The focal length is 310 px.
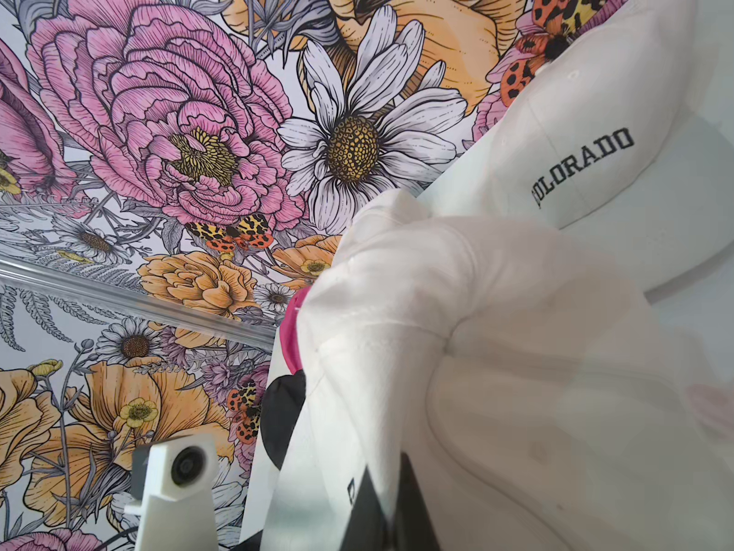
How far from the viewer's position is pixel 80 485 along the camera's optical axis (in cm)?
59.2

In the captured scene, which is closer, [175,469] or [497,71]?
[175,469]

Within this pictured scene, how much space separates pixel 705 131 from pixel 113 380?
97.1 cm

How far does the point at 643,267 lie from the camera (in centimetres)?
21.1

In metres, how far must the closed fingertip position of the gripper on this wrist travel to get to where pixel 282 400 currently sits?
0.309

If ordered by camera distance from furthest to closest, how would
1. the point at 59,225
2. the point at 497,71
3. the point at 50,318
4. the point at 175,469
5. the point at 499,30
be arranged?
the point at 50,318 → the point at 59,225 → the point at 497,71 → the point at 499,30 → the point at 175,469

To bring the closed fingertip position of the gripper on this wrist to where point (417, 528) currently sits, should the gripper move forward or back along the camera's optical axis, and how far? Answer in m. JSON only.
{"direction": "back", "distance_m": 0.032}

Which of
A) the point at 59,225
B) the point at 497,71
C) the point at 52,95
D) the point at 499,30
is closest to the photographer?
the point at 499,30

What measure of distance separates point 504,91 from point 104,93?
20.35 inches

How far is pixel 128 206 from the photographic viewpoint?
563 millimetres

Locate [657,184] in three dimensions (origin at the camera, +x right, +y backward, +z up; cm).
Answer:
(22.2, -22.2, 6.4)

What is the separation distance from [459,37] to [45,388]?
2.952ft

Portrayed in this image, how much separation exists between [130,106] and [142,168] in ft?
0.311

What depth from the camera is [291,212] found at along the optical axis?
0.578 metres

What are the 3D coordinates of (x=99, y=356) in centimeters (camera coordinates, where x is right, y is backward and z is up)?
(-56.9, -69.3, -16.2)

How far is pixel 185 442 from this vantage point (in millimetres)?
203

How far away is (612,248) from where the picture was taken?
0.230m

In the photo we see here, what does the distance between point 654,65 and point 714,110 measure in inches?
2.48

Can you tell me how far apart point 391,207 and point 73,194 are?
1.747ft

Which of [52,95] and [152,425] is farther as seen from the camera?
[152,425]

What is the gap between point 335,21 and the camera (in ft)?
1.178

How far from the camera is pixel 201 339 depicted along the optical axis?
0.820 m

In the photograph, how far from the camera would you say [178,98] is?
42.8 centimetres

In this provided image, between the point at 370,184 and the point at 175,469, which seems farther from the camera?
the point at 370,184

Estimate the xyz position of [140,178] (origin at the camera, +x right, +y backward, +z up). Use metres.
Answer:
(-0.356, -0.520, 0.141)

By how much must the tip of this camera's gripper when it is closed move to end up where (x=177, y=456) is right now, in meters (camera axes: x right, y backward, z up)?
(-0.124, -0.103, -0.051)

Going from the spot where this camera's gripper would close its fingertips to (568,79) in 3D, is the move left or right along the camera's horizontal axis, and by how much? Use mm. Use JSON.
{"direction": "right", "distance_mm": 152}
